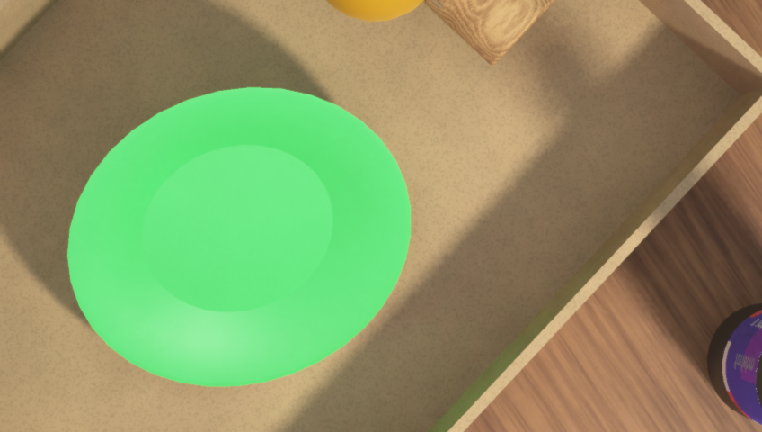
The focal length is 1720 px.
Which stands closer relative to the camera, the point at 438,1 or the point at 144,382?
the point at 438,1

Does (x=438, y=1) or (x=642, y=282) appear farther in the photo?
(x=642, y=282)

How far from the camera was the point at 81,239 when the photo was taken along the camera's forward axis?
81.2cm

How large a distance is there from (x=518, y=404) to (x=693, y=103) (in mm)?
178

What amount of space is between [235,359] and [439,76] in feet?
0.584

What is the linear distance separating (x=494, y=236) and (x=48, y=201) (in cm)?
23.0

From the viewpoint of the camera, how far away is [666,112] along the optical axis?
882 millimetres

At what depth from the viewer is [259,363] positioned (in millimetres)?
875

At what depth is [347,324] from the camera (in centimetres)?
87.5

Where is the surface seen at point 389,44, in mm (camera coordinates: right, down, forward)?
(4, -88, 883)

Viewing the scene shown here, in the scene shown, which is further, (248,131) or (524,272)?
(524,272)

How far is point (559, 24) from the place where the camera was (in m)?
0.883

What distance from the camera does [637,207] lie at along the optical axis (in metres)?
0.881

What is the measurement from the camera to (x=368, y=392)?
2.889 feet

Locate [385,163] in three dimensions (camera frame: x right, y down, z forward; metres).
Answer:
(0.002, -0.025, 0.831)

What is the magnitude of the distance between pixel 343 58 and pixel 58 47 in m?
0.146

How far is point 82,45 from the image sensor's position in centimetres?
88.3

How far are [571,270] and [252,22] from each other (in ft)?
0.678

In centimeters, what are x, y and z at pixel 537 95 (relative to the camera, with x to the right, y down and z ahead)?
(8.0, -6.2, 88.3)

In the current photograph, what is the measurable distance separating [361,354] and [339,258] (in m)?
0.053

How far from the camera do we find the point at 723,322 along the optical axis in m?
0.880
